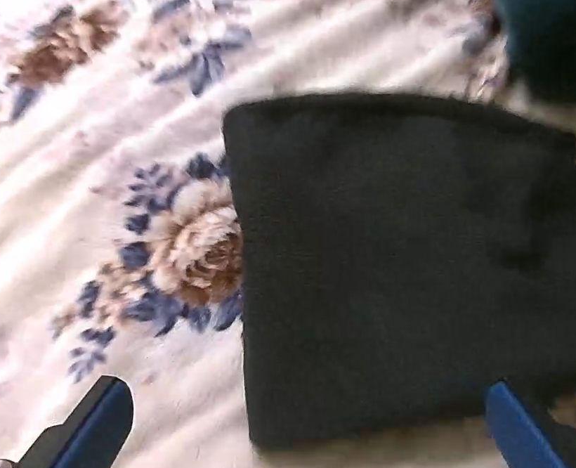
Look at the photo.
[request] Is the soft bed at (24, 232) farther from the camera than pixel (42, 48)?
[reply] nope
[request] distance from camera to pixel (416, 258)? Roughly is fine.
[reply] 28 cm
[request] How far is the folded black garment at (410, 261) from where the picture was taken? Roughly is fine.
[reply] 28 cm
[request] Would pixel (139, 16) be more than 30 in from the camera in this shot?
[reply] nope
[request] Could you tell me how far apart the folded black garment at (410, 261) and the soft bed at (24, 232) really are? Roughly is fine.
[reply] 30 cm
